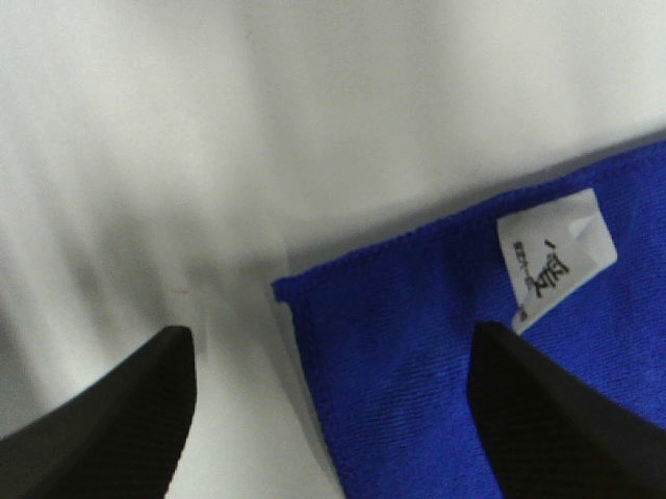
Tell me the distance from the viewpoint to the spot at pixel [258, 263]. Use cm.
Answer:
About 13.2 cm from the camera.
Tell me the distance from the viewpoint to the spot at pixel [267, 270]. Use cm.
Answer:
About 13.2 cm from the camera.
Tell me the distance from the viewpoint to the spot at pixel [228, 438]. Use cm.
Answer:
About 14.4 cm from the camera.
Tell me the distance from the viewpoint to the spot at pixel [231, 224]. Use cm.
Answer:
About 12.8 cm from the camera.
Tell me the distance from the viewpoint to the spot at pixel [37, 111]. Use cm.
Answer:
About 11.7 cm from the camera.
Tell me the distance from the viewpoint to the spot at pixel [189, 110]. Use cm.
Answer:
About 12.0 cm from the camera.
